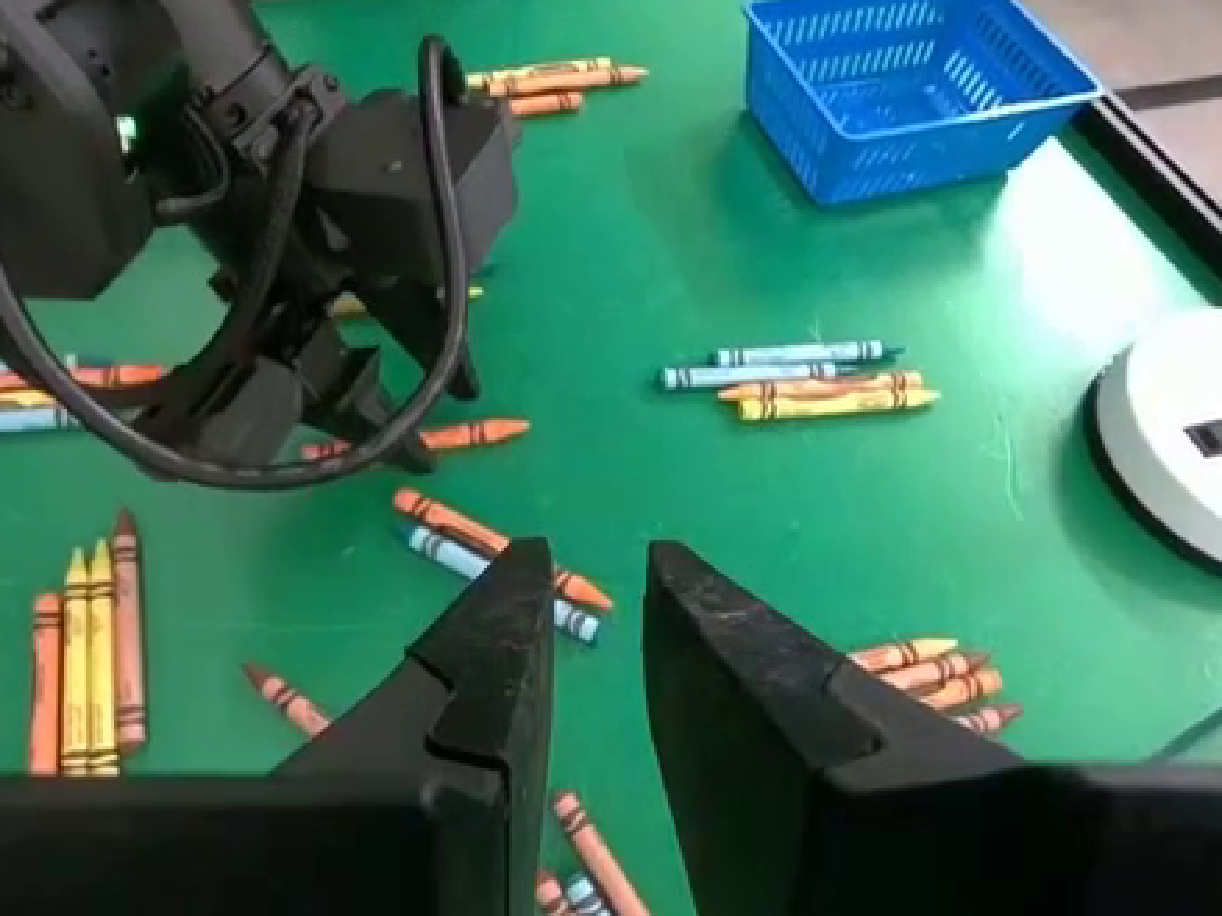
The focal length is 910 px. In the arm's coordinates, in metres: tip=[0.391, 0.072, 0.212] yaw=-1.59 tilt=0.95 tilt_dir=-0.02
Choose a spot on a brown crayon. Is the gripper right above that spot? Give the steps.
Brown crayon: at (569, 808)
Going straight down, the gripper lands at: (552, 871)
Offset right in the picture ≈ 0.006 m
Offset up in the picture ≈ 0.018 m
Picture right, in the arm's axes = (cos(yaw), sin(yaw)) = (cos(-1.59), sin(-1.59)) = (-0.019, -1.000)
Picture up, in the arm's axes = (-sin(yaw), cos(yaw)) = (1.000, -0.019)
Move = offset right * picture right + offset up * picture up = 0.006 * (-0.019, -1.000) + 0.018 * (1.000, -0.019) = (0.018, -0.006) m
New position = tip + move = (0.391, 0.072) + (0.018, -0.006) = (0.409, 0.066) m
Length of the move = sqrt(0.018^2 + (-0.006)^2) = 0.019 m
Lined up (within 0.02 m)? 0.019 < 0.02, so yes
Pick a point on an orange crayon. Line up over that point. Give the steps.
Orange crayon: at (418, 508)
Going straight down, the gripper lands at: (552, 871)
Offset right in the picture ≈ -0.051 m
Offset up in the picture ≈ 0.128 m
Picture right, in the arm's axes = (cos(yaw), sin(yaw)) = (cos(-1.59), sin(-1.59)) = (-0.019, -1.000)
Picture up, in the arm's axes = (-sin(yaw), cos(yaw)) = (1.000, -0.019)
Move = offset right * picture right + offset up * picture up = -0.051 * (-0.019, -1.000) + 0.128 * (1.000, -0.019) = (0.129, 0.049) m
New position = tip + move = (0.391, 0.072) + (0.129, 0.049) = (0.520, 0.121) m
Length of the move = sqrt(0.129^2 + 0.049^2) = 0.138 m
Already lined up (within 0.02 m)? 0.138 >= 0.02, so no
